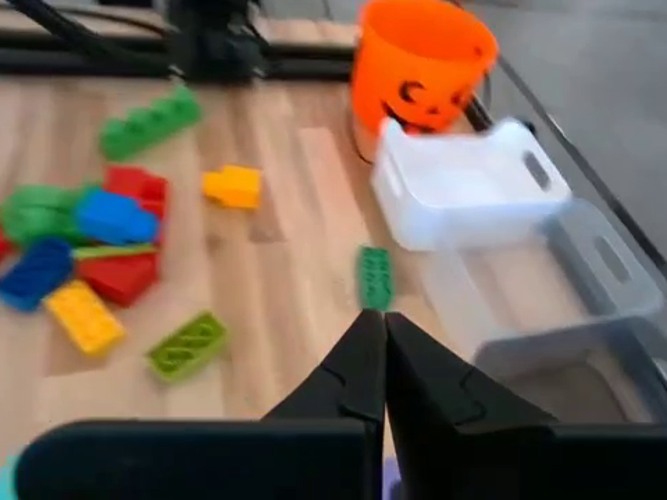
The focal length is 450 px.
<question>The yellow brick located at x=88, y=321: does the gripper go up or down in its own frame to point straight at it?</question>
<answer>down</answer>
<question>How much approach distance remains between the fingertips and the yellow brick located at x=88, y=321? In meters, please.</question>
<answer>0.226</answer>
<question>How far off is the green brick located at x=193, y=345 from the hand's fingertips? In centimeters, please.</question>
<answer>30.1</answer>
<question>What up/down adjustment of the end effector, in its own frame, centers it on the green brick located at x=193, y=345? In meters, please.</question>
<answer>down: 0.148</answer>
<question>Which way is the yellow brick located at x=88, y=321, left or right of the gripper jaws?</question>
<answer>left</answer>
